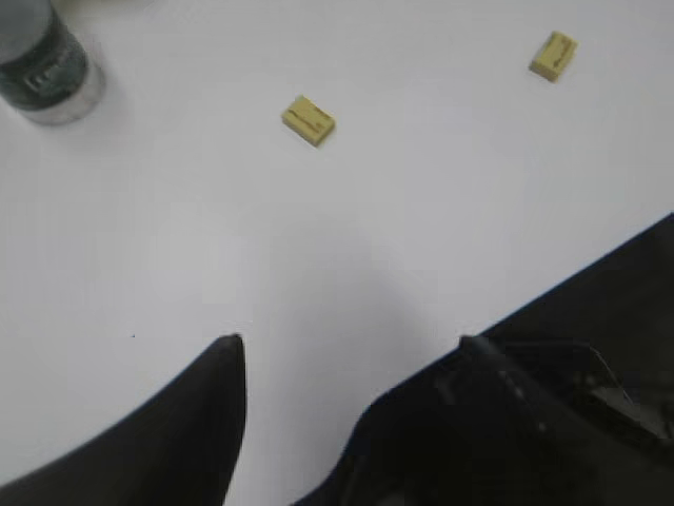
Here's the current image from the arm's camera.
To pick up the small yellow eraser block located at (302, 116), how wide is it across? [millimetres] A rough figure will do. 31 millimeters.
